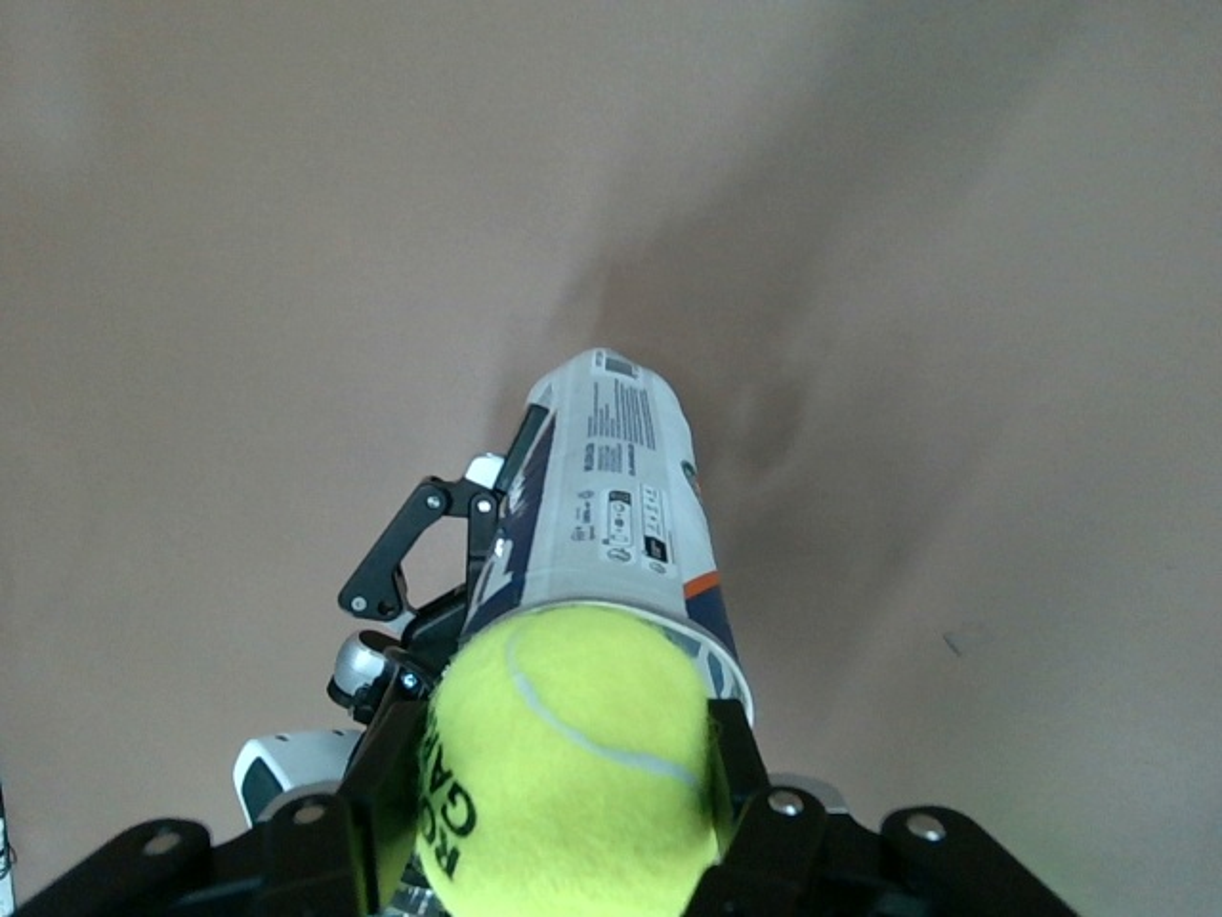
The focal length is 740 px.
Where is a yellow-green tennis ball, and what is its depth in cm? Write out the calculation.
Pixel: (566, 740)
Edges: (421, 761), (707, 761)
Apparent size = 707 - 421 = 286 px
Actual size ≈ 5.4 cm
Distance from the camera = focal length · actual size / apparent size = 740 · 5.4 / 286 = 14.0 cm
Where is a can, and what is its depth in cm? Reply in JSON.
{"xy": [604, 526], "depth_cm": 19.6}
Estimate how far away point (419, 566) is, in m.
0.498
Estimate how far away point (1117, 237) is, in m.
0.330
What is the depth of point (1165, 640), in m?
0.415
